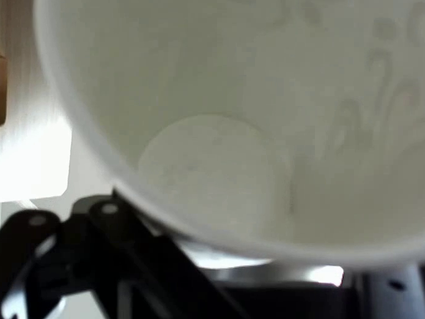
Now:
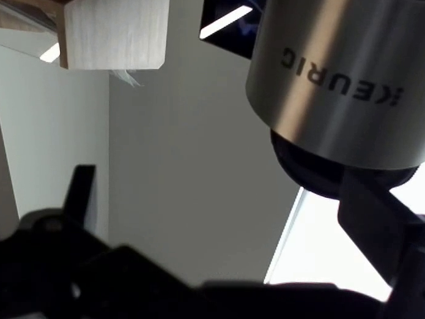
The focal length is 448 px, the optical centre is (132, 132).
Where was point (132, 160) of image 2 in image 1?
hidden
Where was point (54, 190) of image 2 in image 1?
out of view
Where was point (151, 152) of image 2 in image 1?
hidden
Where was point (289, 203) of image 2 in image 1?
out of view
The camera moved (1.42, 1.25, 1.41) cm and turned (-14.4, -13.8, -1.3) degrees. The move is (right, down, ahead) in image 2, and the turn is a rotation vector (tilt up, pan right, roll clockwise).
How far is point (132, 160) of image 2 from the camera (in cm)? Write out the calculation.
Same point in image 1: hidden, so can't triangulate
Estimated depth ≈ 155.7 cm
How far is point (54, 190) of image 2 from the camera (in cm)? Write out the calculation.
Same point in image 1: out of view, so can't triangulate
Estimated depth ≈ 145.2 cm
